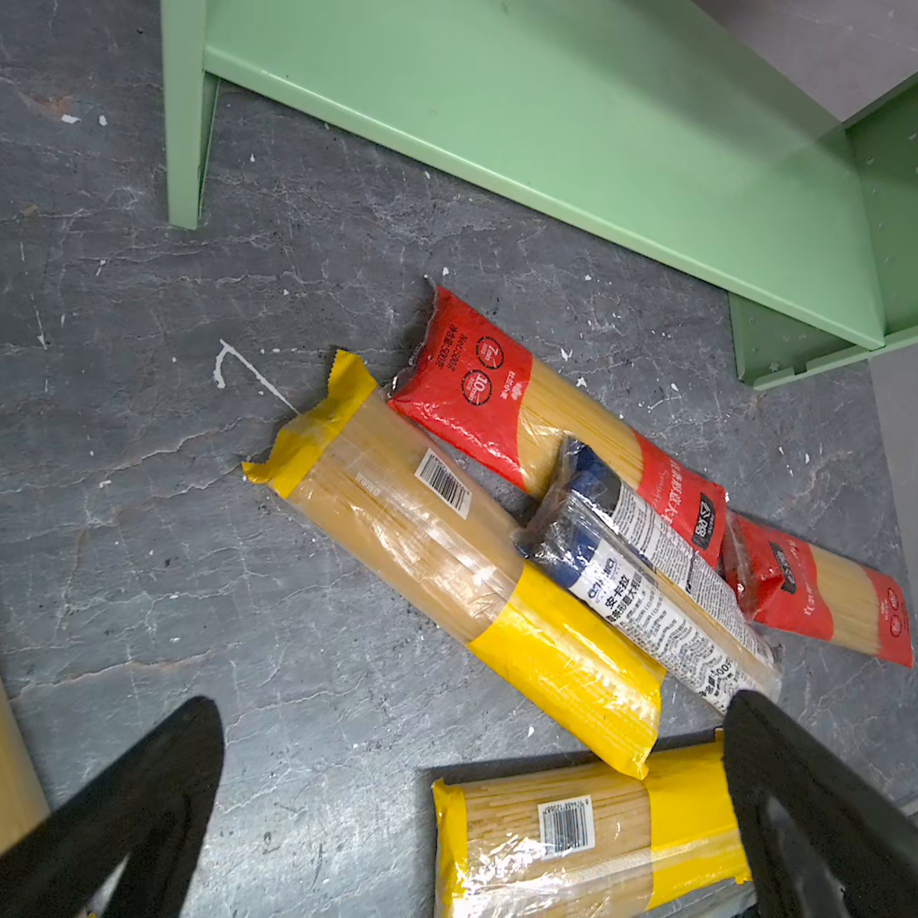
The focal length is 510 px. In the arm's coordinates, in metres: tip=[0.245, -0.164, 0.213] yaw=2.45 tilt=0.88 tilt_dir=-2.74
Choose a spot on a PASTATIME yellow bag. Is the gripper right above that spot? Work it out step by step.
PASTATIME yellow bag: pixel (356, 467)
Spot straight below the gripper: (276, 646)
Offset right in the image: about 0.027 m
Offset up in the image: about 0.085 m
Image right, in the arm's axes = (cos(yaw), sin(yaw)) = (cos(2.45), sin(2.45)) = (-0.770, 0.638)
Image up, in the arm's axes = (-sin(yaw), cos(yaw)) = (-0.638, -0.770)
Move = offset right * image right + offset up * image up = 0.027 * (-0.770, 0.638) + 0.085 * (-0.638, -0.770) = (-0.075, -0.048) m
Goal = tip + move = (0.245, -0.164) + (-0.075, -0.048) = (0.170, -0.212) m
Length of the move = sqrt((-0.075)^2 + (-0.048)^2) = 0.089 m
Lined up (within 0.02 m)? 0.089 >= 0.02, so no
